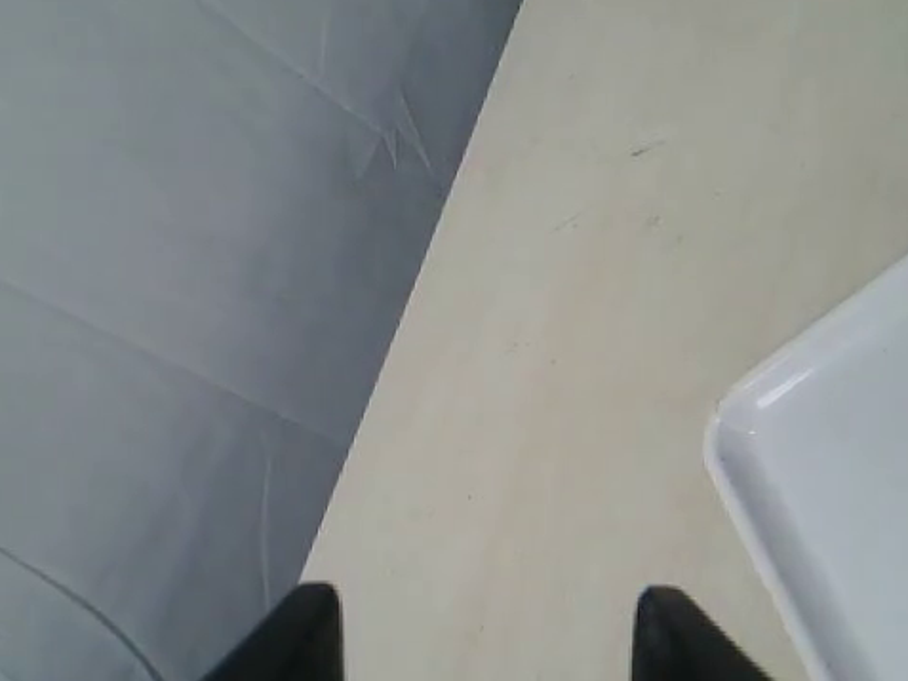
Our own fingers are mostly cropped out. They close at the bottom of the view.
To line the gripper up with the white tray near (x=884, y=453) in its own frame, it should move 15 centimeters right and 7 centimeters down.
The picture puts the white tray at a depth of 36 centimeters.
